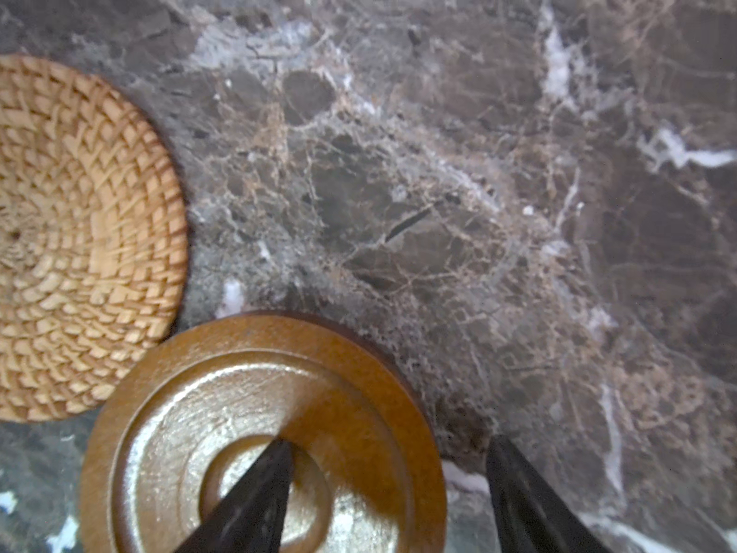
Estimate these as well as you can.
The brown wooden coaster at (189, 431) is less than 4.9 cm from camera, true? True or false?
False.
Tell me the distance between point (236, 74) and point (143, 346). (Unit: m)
0.08 m.
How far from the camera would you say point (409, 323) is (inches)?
4 in.
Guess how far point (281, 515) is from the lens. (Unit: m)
0.09 m.
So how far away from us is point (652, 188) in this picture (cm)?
9 cm.
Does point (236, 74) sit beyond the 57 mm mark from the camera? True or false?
True.
